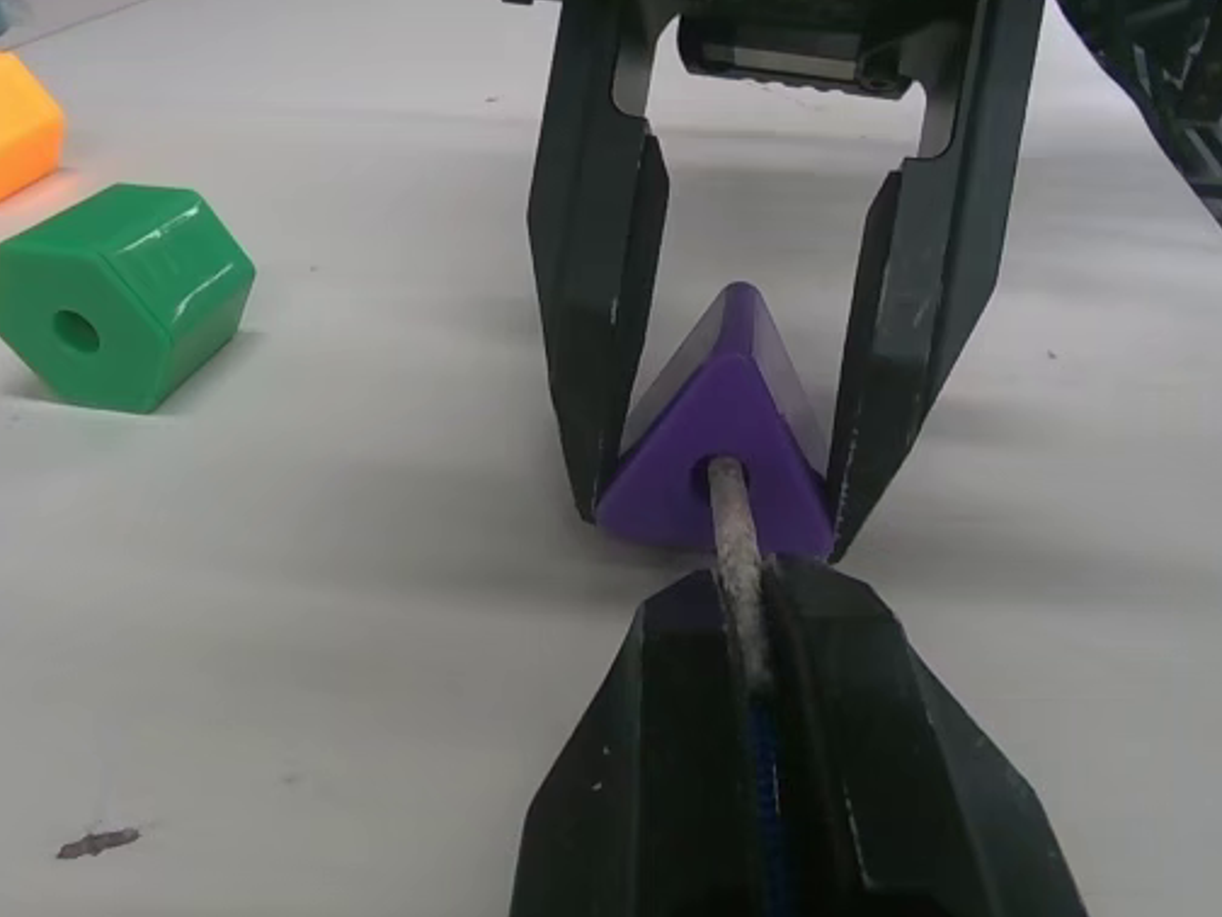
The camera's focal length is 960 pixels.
The physical width of the green block located at x=117, y=294 comes out to 3.9 cm.
The distance from the purple block located at x=721, y=420 to the green block located at x=117, y=294 is 9.8 cm.
